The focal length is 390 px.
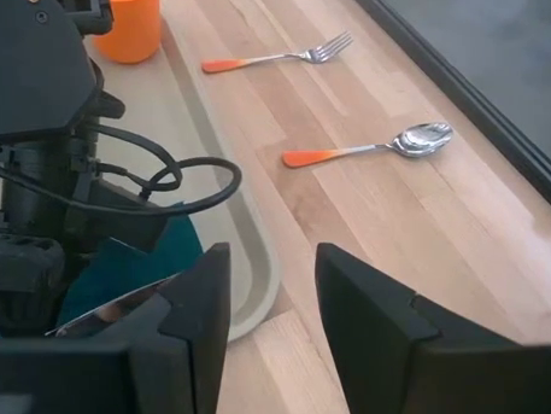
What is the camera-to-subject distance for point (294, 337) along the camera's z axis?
0.344 m

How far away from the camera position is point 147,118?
0.424 m

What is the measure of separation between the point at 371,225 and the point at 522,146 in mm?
237

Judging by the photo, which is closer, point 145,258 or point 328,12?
point 145,258

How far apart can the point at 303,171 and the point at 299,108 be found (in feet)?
0.316

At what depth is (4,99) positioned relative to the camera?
0.161 metres

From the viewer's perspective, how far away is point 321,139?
465 millimetres

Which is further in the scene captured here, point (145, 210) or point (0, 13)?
point (145, 210)

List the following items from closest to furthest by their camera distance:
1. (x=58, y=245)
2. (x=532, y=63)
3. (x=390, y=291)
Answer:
(x=390, y=291) < (x=58, y=245) < (x=532, y=63)

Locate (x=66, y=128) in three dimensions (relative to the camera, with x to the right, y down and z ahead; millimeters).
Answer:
(-100, -38, 175)

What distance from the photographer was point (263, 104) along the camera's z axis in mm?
474

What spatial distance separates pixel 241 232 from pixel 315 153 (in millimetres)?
136

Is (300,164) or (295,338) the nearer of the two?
(295,338)

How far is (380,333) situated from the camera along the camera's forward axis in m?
0.071

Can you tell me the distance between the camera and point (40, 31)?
0.532 ft

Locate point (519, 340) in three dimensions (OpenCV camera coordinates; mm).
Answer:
(228, 126, 390)

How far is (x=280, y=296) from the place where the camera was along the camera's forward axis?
36.0 cm

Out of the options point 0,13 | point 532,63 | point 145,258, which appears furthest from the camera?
point 532,63

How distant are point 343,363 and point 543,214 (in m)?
0.484

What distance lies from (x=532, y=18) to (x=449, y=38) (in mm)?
702

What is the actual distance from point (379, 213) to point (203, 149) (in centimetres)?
20.2

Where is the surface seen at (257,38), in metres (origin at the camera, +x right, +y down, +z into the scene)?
(-0.026, -0.234, 0.533)

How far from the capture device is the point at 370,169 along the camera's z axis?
457 millimetres
